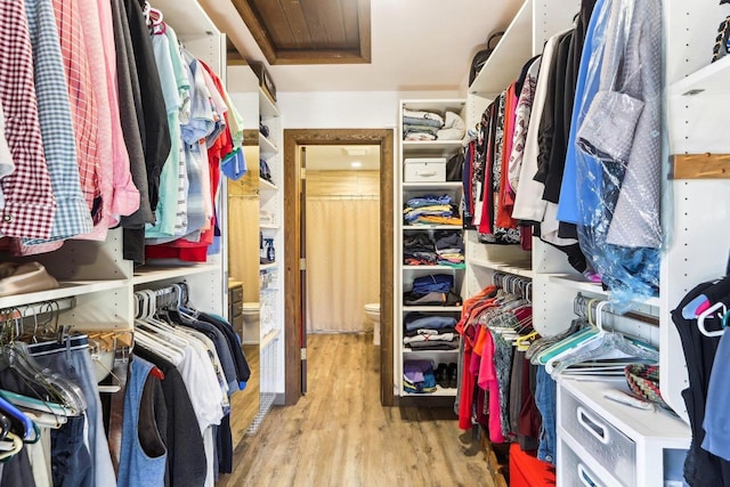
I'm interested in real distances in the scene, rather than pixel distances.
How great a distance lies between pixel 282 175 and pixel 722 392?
2706mm

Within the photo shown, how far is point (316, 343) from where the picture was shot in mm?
4504

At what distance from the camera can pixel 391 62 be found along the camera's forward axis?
2.55 m

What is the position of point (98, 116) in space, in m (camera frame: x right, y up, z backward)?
(-0.55, 0.26, -0.80)

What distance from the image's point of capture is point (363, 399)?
2.99 meters

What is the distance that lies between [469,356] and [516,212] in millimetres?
1167

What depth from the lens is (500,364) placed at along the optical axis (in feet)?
5.47

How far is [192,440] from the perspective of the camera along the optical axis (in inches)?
45.8

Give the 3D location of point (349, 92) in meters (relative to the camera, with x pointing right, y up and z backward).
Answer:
(-0.12, 1.14, -2.97)

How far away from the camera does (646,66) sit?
83 centimetres

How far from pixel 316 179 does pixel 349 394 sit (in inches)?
111

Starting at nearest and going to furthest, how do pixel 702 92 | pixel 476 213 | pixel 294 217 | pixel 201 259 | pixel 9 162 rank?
pixel 9 162 < pixel 702 92 < pixel 201 259 < pixel 476 213 < pixel 294 217

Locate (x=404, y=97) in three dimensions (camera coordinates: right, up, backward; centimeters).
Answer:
(30, 111, -296)

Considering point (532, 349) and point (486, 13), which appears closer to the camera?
point (532, 349)

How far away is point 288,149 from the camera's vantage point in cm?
293

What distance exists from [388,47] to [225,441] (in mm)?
2255

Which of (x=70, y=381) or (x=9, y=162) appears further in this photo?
(x=70, y=381)

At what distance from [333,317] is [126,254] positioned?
3972mm

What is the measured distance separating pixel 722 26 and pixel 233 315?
2127mm

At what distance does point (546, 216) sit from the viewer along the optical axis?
1125 millimetres

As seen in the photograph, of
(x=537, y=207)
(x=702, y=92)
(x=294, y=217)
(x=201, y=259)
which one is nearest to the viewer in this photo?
(x=702, y=92)

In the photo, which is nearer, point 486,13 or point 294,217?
point 486,13

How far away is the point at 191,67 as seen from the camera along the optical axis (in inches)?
52.1
